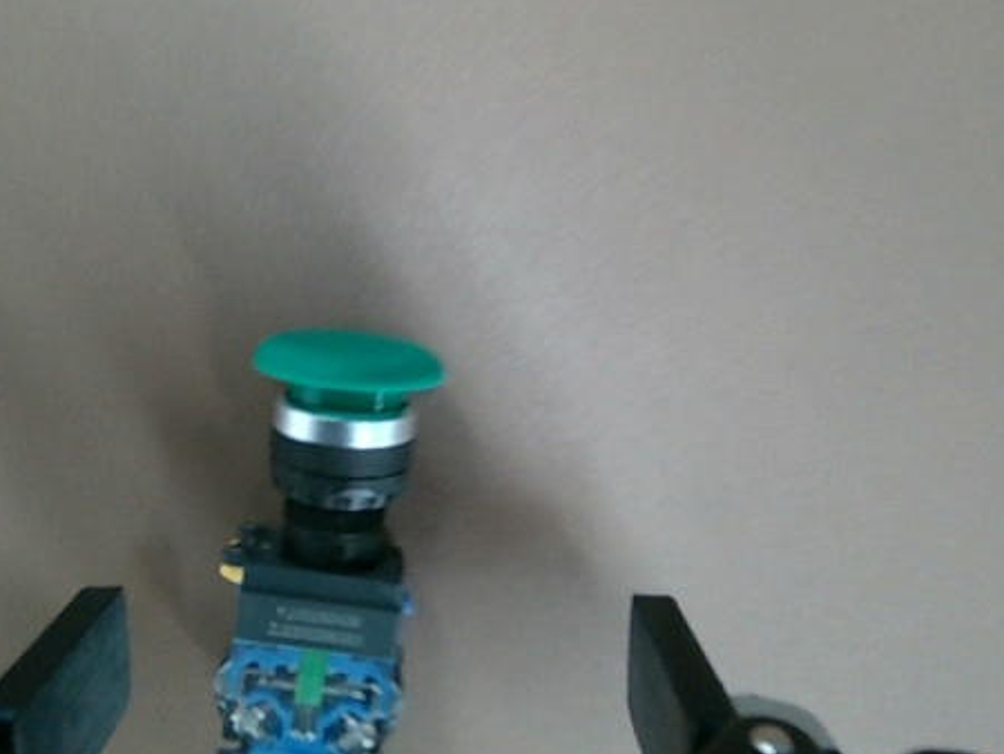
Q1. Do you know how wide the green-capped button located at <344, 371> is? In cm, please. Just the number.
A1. 1.6

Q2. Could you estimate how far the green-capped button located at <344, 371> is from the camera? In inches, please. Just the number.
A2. 6.4

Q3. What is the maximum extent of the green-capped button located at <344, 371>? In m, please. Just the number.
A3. 0.036

